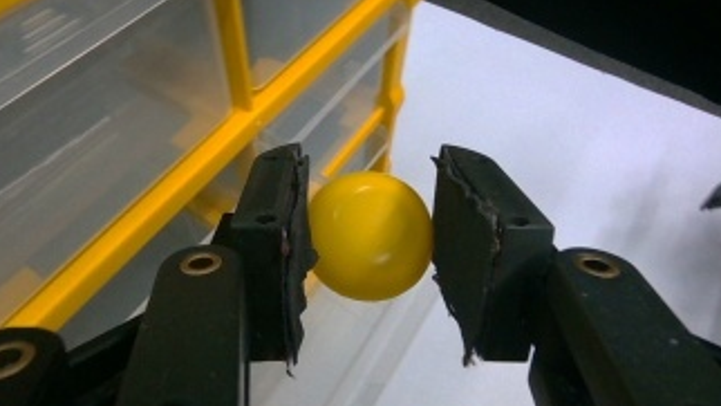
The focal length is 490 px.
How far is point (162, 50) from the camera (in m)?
0.148
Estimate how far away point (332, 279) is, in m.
0.089
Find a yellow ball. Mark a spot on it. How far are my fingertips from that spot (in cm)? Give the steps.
Where the fingertips would meet: pixel (366, 203), depth ~ 11.4 cm
Yellow ball: pixel (370, 236), depth ~ 8.8 cm
Ahead = object depth - fingertip depth = 8.8 - 11.4 = -2.6 cm
Right of the fingertips ~ -0.1 cm
Down from the fingertips ~ 0.4 cm
Distance = sqrt(ahead**2 + right**2 + down**2) = sqrt((-2.6)**2 + (-0.1)**2 + 0.4**2) = 2.6 cm
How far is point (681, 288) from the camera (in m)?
0.377
